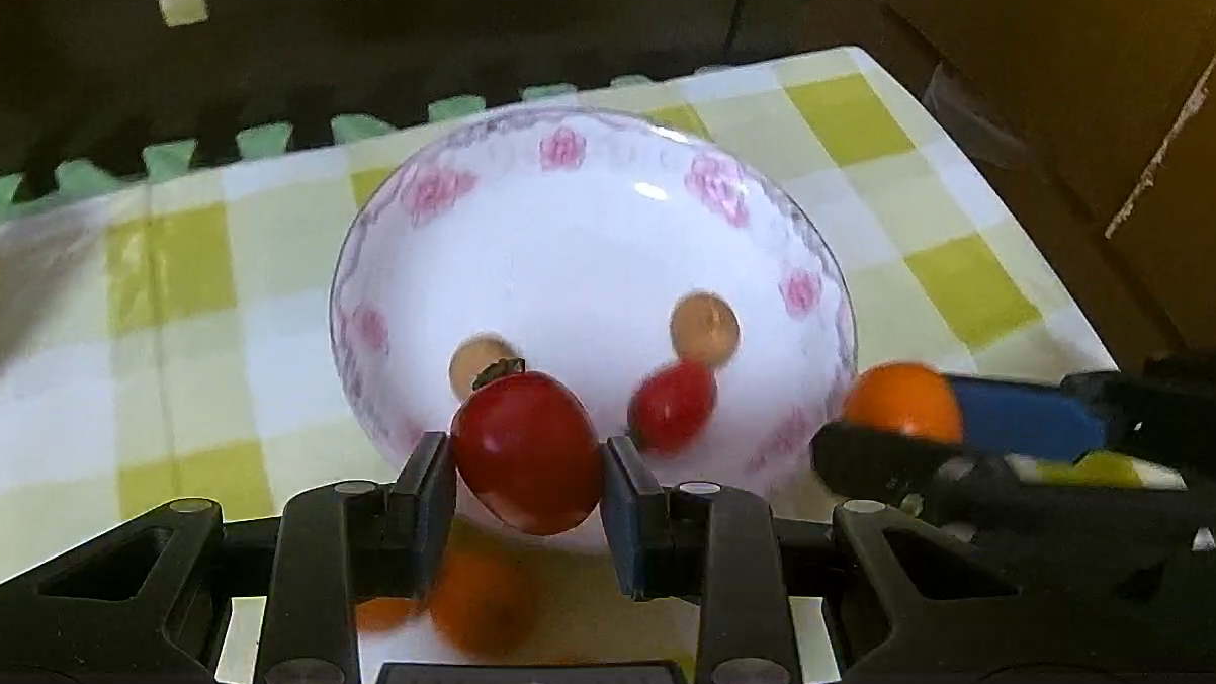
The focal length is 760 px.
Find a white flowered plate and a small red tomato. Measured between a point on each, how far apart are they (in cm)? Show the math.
White flowered plate: pixel (547, 229), depth ~ 30.2 cm
Small red tomato: pixel (672, 407), depth ~ 23.7 cm
Gap across the image ~ 7.2 cm
Depth gap = 30.2 - 23.7 = 6.5 cm
Distance = sqrt(gap across the image**2 + depth gap**2) = sqrt(7.2**2 + 6.5**2) = 9.7 cm
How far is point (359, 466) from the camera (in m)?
0.246
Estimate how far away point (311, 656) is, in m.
0.065
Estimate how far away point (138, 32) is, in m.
0.280
